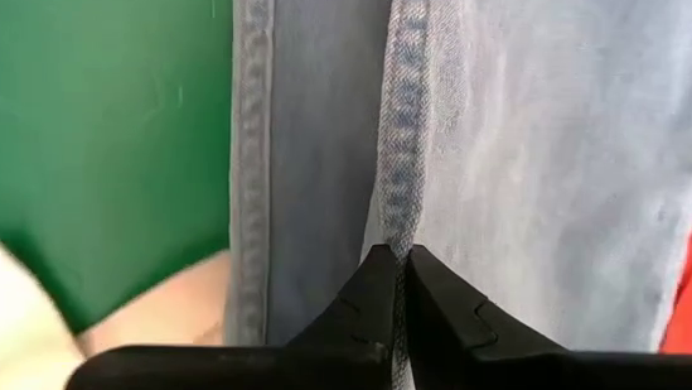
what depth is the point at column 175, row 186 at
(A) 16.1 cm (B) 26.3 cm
A

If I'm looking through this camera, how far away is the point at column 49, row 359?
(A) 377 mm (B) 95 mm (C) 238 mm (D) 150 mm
D

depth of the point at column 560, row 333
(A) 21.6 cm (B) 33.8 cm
A

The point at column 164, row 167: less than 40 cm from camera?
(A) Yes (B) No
A

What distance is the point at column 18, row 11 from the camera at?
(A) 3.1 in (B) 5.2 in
B

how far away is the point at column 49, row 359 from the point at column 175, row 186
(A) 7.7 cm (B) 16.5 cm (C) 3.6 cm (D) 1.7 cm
A

